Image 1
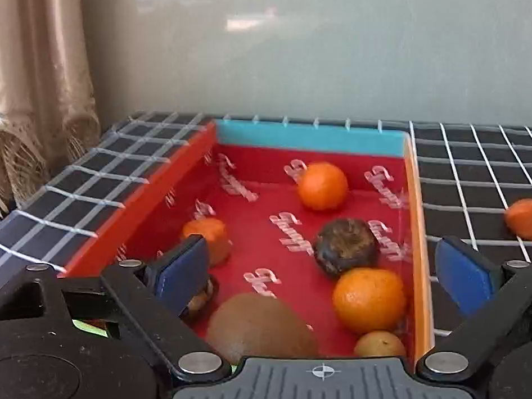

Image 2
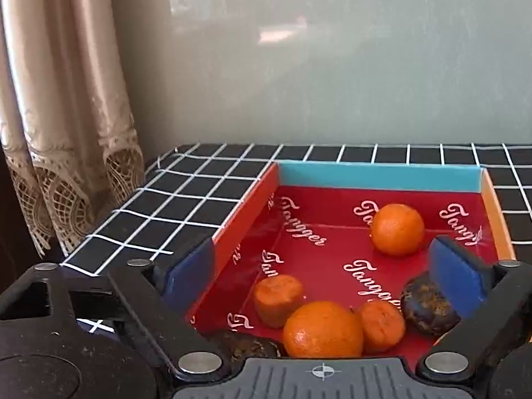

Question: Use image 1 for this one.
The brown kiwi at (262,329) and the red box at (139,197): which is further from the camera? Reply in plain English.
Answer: The red box.

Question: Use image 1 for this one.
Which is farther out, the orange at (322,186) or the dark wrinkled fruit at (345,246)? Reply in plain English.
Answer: The orange.

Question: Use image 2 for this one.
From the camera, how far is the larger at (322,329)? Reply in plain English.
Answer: I'd estimate 18.4 cm.

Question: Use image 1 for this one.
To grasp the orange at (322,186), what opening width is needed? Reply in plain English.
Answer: Roughly 3.8 cm.

